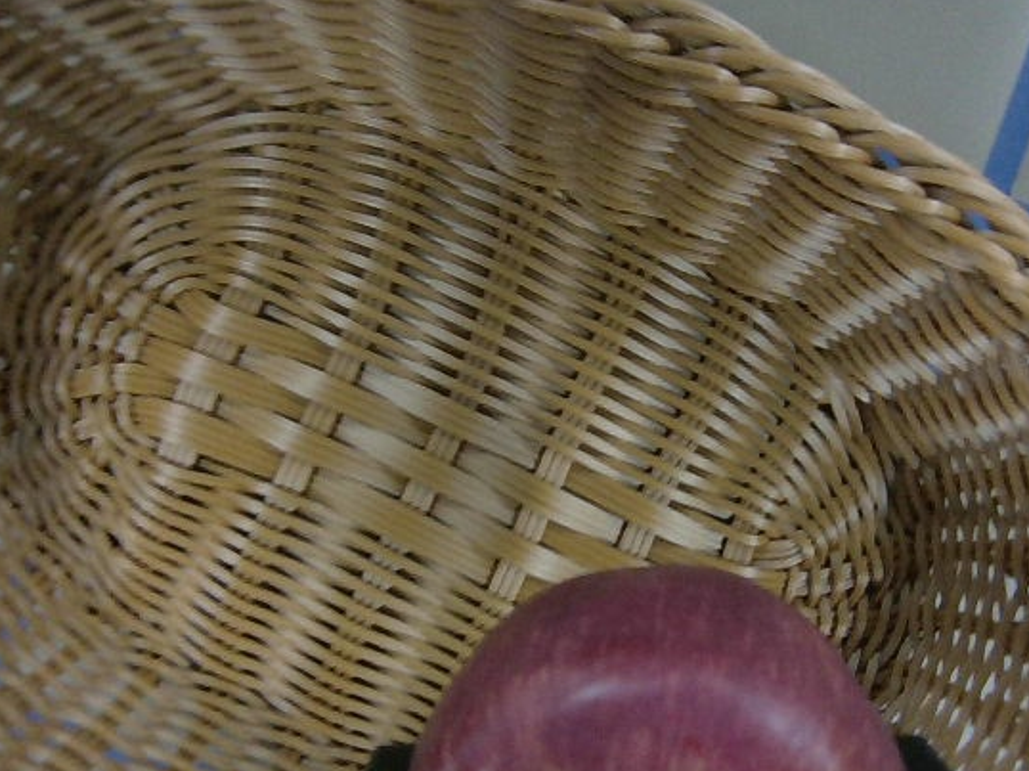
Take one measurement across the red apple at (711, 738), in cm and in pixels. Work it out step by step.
Real span ≈ 6.6 cm
Endpoints: (421, 738), (892, 738)
Apparent span = 892 - 421 = 471 px
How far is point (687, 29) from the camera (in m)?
0.16
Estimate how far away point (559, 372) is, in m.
0.23
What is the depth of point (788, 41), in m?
0.23
